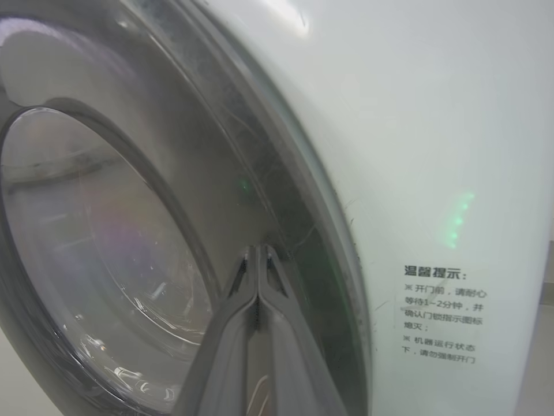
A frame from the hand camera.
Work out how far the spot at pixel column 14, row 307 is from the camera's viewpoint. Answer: 273 mm
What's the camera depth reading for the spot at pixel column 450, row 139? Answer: 107 mm
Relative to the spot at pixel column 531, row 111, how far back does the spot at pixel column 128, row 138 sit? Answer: 27 mm
